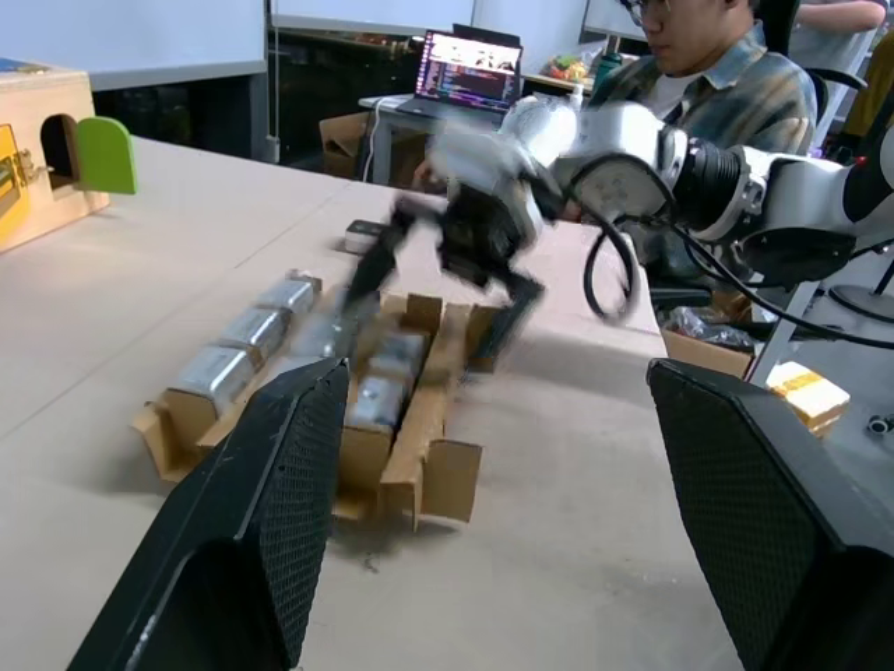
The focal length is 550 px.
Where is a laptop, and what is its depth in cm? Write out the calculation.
Pixel: (467, 71)
Edge pixels: (417, 71), (519, 89)
Size in pixels = sqrt((519 - 417)**2 + (89 - 71)**2) = 104 px
Physical size ~ 31.4 cm
Distance = focal length * physical size / size in pixels = 550 * 31.4 / 104 = 166.1 cm
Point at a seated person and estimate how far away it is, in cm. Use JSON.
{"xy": [700, 71], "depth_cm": 91.8}
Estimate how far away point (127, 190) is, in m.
0.546
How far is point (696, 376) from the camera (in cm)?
8.7
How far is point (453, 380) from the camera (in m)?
0.318
